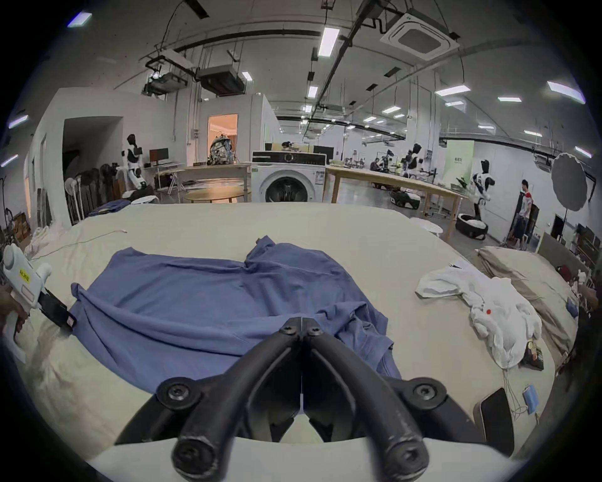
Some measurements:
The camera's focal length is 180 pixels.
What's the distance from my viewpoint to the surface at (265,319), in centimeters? Around 27 cm.
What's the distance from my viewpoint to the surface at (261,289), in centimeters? Around 31 cm.
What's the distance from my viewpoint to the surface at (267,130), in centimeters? Around 606 cm.
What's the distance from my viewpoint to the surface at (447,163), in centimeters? Around 350 cm.
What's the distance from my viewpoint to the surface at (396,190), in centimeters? Around 384 cm.
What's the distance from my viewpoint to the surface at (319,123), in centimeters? Around 681 cm.
